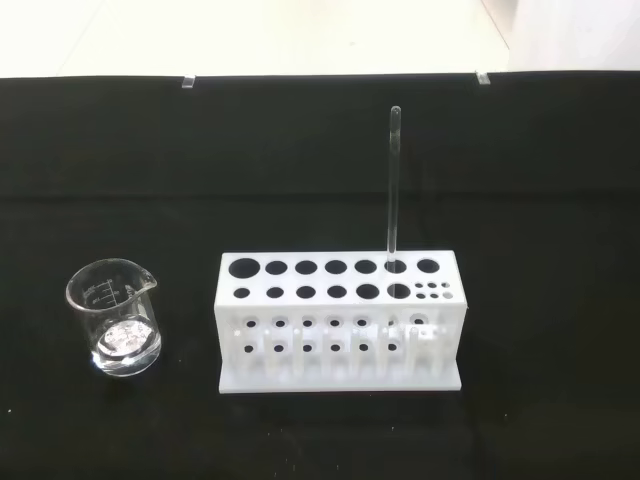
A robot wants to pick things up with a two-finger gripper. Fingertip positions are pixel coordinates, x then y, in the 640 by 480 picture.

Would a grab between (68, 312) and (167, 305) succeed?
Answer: Yes

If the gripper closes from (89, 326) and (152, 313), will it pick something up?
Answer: No

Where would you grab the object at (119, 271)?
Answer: [[67, 321], [164, 287]]

